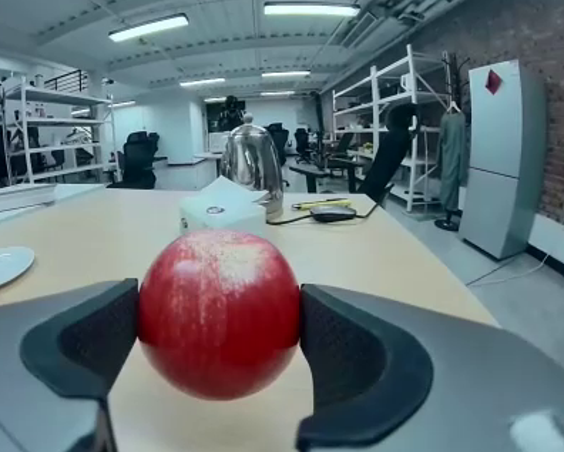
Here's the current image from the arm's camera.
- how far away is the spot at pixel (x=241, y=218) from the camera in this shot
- approximately 30.6cm
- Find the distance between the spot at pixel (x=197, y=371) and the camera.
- approximately 7.0cm
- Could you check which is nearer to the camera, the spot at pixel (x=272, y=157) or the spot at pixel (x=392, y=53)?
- the spot at pixel (x=272, y=157)
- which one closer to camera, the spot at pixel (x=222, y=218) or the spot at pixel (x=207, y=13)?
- the spot at pixel (x=222, y=218)
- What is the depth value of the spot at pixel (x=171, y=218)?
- approximately 45.5cm
